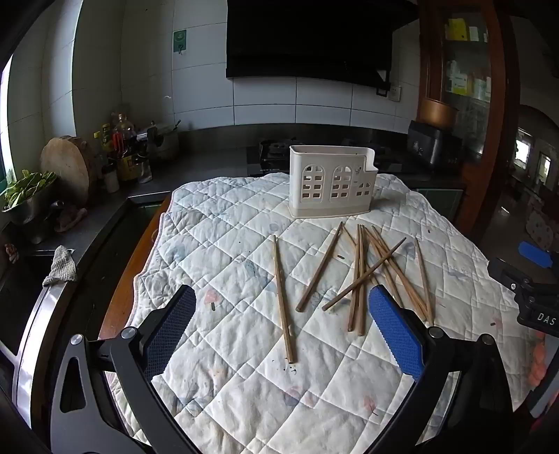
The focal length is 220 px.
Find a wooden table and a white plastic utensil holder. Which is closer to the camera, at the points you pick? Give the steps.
Wooden table: pixel (129, 279), depth: about 31.0 cm
White plastic utensil holder: pixel (332, 182), depth: about 42.5 cm
Compare the depths: 31.0 < 42.5
Closer: wooden table
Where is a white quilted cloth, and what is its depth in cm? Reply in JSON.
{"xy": [245, 384], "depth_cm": 18.6}
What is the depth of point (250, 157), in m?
0.905
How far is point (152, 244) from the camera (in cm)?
39.6
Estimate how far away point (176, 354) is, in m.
0.207
